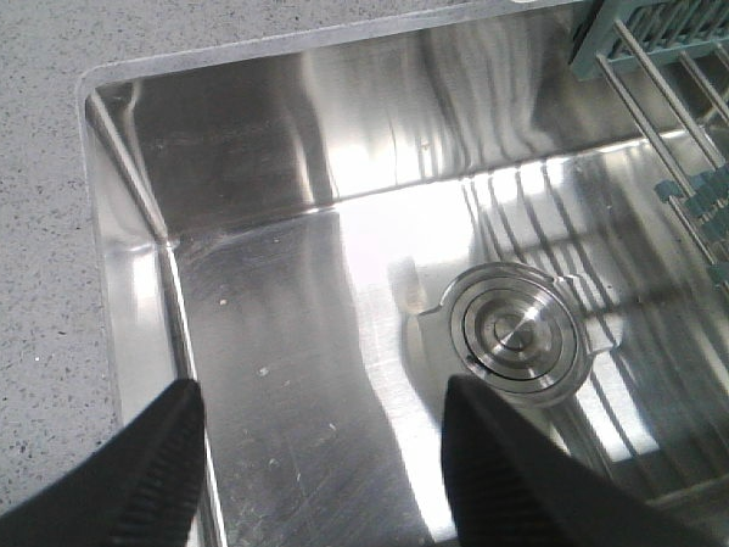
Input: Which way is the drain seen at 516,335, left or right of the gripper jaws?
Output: Right.
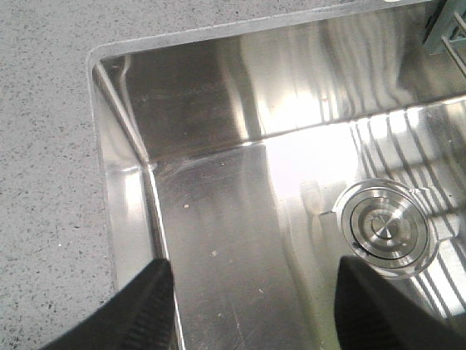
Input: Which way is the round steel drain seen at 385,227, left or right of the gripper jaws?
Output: Right.
